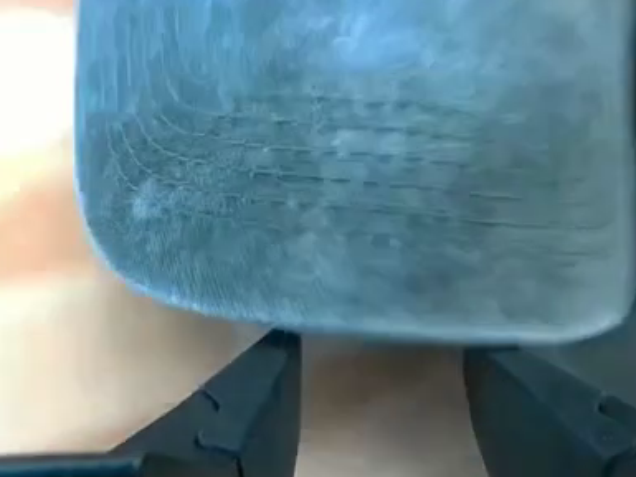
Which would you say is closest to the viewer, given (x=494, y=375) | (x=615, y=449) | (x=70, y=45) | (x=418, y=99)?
(x=615, y=449)

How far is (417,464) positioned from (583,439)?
114mm

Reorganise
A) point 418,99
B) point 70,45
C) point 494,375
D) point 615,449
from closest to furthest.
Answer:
point 615,449, point 494,375, point 418,99, point 70,45

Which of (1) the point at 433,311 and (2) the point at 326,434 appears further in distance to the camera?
(2) the point at 326,434

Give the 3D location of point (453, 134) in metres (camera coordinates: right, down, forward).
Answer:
(0.029, -0.022, 0.115)

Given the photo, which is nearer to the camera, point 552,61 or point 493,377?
point 493,377

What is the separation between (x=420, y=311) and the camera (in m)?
0.10

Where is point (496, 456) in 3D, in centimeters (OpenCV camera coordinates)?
(3.0, 3.7, 8.8)

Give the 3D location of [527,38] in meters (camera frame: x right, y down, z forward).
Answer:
(0.049, -0.046, 0.123)

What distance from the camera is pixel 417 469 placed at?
0.543 feet

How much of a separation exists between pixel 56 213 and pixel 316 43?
0.09 m

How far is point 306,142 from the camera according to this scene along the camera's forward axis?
0.11 metres

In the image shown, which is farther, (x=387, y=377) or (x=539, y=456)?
(x=387, y=377)

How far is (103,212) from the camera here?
10.6 centimetres

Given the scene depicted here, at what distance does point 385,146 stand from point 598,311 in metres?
0.06

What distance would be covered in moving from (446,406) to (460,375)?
0.44 inches

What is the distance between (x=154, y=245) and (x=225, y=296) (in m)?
0.02

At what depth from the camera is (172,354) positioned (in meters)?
0.15

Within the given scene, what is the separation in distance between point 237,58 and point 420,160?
0.147 feet

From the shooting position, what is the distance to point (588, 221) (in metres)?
0.11

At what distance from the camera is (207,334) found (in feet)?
0.51

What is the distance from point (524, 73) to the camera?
0.12 meters

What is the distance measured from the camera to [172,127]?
111mm
